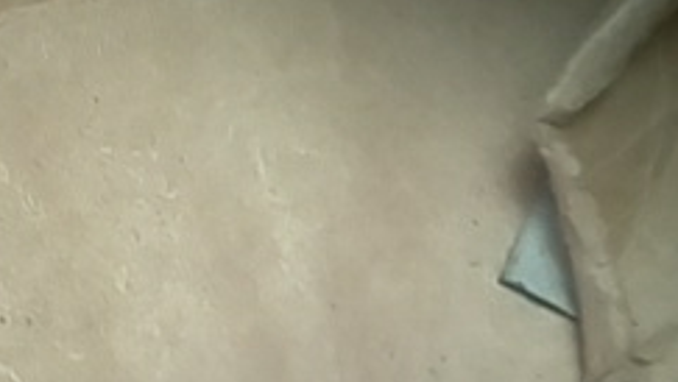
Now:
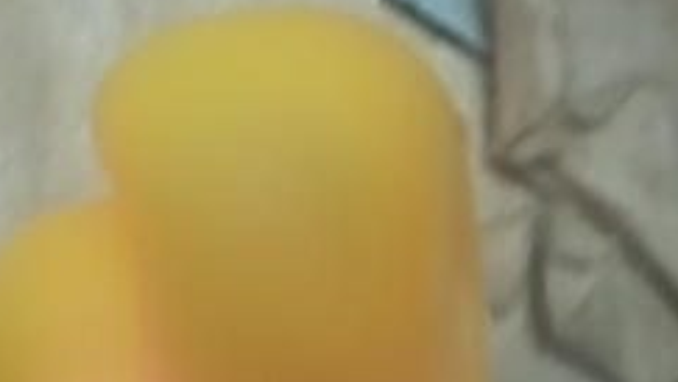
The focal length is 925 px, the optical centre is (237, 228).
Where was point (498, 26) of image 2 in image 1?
[581, 301]
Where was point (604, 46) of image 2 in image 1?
[653, 304]
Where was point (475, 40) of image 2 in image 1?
[566, 308]
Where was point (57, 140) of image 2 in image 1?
out of view
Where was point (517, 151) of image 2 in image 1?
out of view
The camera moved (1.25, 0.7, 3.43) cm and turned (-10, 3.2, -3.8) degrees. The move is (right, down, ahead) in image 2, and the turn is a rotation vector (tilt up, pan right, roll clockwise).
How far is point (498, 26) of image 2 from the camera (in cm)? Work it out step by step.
Same point in image 1: (581, 301)
Lens distortion: small
With the camera's turn undone = (581, 301) rotated by (10, -3.2, 3.8) degrees = (523, 160)
Disparity in y = 160 - 26 = 134 px
Pixels from centre = 160 - 228 = -68 px
Depth = (focal length · move down - pixels from centre · move ahead) / disparity = (925 · 0.7 - (-68) · 3.43) / 134 = (647.5 - (-233.24)) / 134 = 880.74 / 134 = 6.6 cm
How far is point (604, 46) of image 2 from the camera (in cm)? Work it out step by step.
Same point in image 1: (653, 304)
Lens distortion: too large to triangulate
Estimated depth ≈ 6.8 cm
